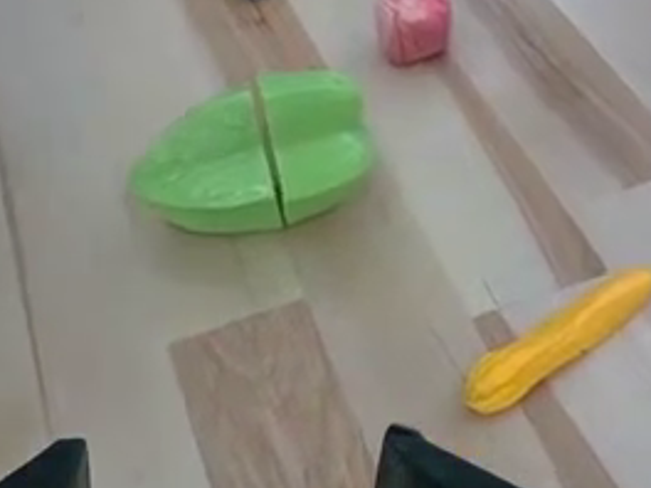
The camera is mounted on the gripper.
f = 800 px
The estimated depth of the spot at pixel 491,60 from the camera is 12.5in.
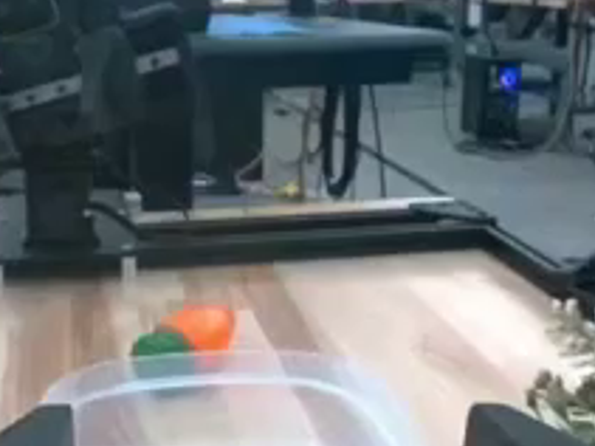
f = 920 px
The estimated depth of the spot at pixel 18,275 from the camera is 28.3in.
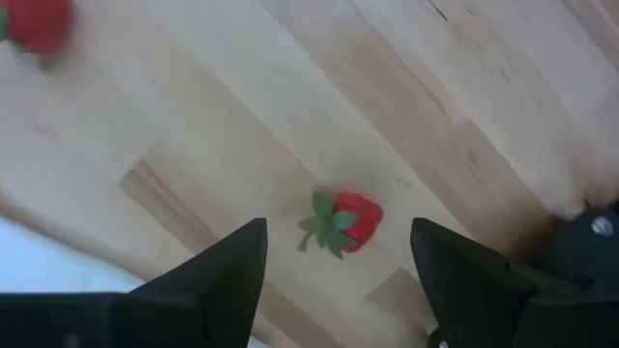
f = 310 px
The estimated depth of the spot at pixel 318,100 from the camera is 7.0in.
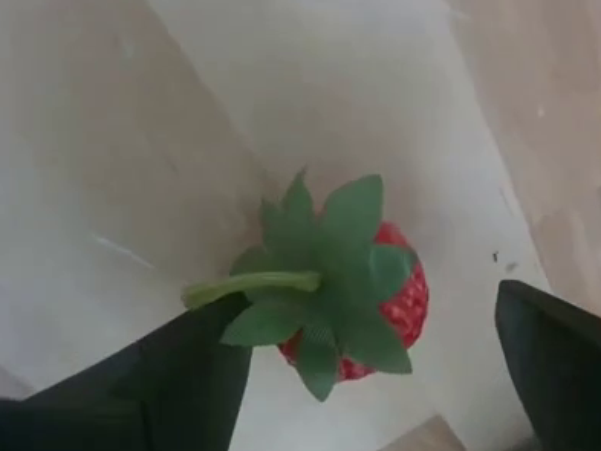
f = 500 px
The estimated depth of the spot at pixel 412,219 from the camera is 4.4in.
